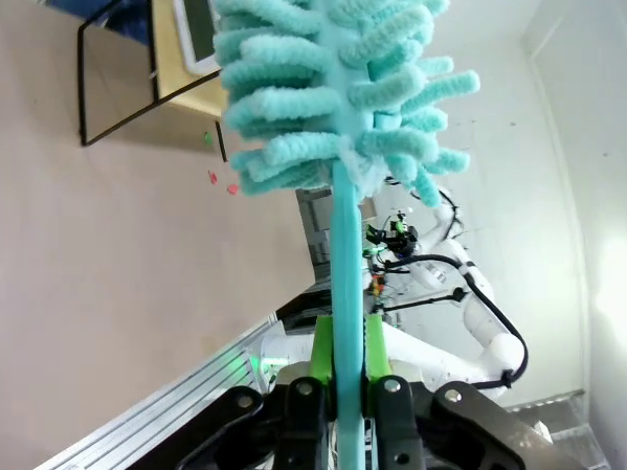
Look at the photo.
What's the 3D distance the duster @ [333, 75] to the spot at [333, 8]? Use centimetres. -> 2.2
What's the 3D distance the spot at [262, 252] to the spot at [320, 402]? Use centimetres. -> 84.0
What's the 3D distance the spot at [149, 426] to the spot at [130, 170]? Use centimetres. -> 47.5
What's the 3D distance the spot at [20, 264] to the spot at [486, 370]? Use centimetres. -> 93.8
please estimate depth for the duster @ [333, 75]
Use centimetres. -> 10.5
Which is closer to the camera if you compare the spot at [262, 252] and the spot at [320, 402]? -> spot at [320, 402]
closer one? the spot at [130, 170] / the spot at [20, 264] -> spot at [20, 264]
Let me know the depth of the spot at [333, 8]. Use centimetres. -> 10.0
